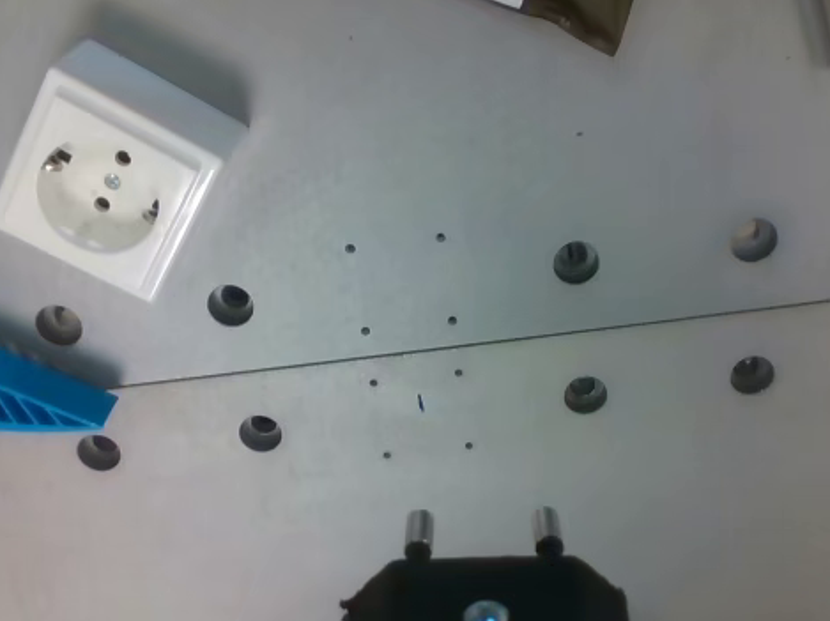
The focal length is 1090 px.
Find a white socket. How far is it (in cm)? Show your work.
Location: (117, 160)
Opposite edges: (61, 259), (159, 78)
Size in the image = √((159 - 61)² + (259 - 78)²) = 206 px
True size ≈ 7.2 cm
Distance = focal length · true size / size in the image = 1090 · 7.2 / 206 = 38.1 cm
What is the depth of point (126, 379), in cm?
44.7
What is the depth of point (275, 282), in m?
0.430
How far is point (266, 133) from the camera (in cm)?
40.3
